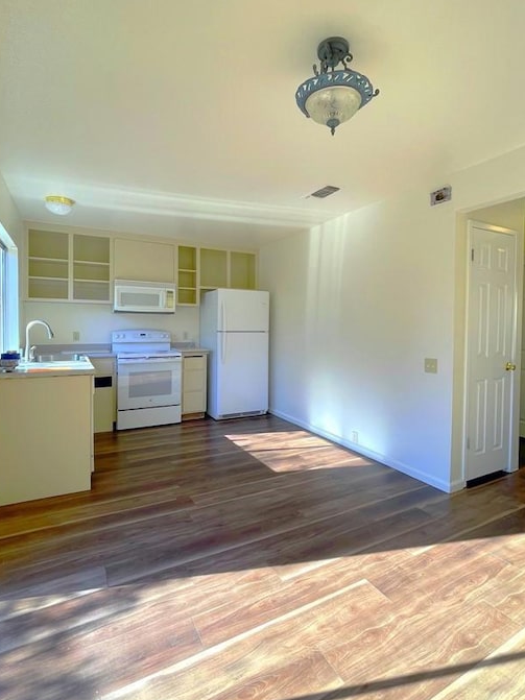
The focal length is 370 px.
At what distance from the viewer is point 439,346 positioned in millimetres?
2927

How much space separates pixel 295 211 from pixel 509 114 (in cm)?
209

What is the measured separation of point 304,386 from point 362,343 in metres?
1.16

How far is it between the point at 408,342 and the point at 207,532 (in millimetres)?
2178

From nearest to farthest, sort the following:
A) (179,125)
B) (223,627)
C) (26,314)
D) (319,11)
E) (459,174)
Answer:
(319,11) < (223,627) < (179,125) < (459,174) < (26,314)

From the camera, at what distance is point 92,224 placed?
4.36m

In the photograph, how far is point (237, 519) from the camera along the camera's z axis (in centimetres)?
251

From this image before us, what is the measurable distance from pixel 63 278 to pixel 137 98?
128 inches

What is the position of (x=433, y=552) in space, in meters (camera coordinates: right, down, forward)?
(0.98, 1.15, 2.17)

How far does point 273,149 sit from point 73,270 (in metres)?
3.28

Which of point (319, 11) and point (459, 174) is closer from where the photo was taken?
point (319, 11)

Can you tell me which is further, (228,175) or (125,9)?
(228,175)

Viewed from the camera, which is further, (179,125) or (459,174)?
(459,174)

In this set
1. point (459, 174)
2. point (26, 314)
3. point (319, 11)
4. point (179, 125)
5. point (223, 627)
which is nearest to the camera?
point (319, 11)

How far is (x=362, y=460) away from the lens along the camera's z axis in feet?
11.7

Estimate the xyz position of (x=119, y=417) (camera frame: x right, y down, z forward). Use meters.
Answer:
(-1.71, 0.80, 4.44)

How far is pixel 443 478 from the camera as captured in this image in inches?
117

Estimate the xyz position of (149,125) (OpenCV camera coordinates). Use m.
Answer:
(-0.66, -1.32, 2.11)

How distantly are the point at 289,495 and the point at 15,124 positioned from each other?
3.03m

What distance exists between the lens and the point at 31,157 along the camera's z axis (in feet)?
8.35

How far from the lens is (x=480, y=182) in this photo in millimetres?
2581

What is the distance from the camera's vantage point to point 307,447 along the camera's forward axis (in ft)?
13.0

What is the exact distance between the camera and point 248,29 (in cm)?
138
